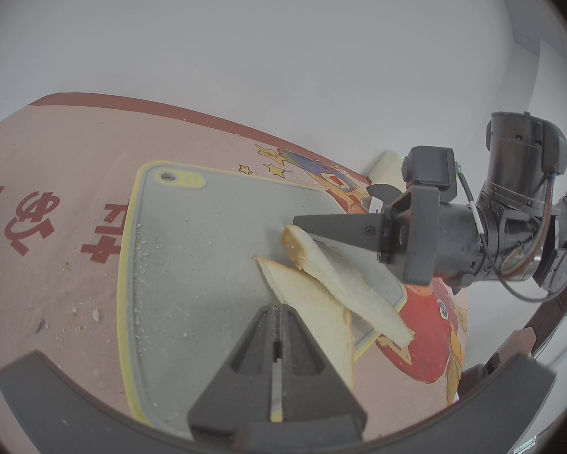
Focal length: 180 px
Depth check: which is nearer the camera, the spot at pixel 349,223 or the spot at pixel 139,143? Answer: The spot at pixel 349,223.
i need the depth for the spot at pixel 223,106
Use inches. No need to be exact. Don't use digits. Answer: Thirteen inches.
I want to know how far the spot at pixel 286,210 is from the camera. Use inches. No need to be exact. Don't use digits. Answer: Seven inches.
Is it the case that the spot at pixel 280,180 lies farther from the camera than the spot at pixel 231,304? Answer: Yes.
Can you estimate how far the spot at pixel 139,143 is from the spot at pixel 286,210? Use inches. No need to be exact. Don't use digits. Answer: Seven inches.
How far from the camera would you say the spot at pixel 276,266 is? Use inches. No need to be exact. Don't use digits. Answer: Four inches.
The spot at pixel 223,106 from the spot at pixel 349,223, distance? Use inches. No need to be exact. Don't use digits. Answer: Fifteen inches.
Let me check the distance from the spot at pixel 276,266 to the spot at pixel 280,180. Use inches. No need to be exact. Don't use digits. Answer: Six inches.
